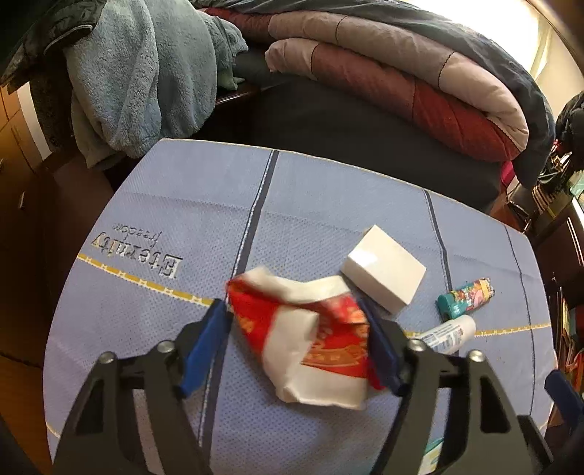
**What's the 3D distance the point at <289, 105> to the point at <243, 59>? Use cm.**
approximately 18.5 cm

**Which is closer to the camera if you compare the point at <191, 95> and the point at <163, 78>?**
the point at <163, 78>

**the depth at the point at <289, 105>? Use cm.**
approximately 44.9 cm

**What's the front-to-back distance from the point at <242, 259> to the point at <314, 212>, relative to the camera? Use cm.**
approximately 2.9 cm

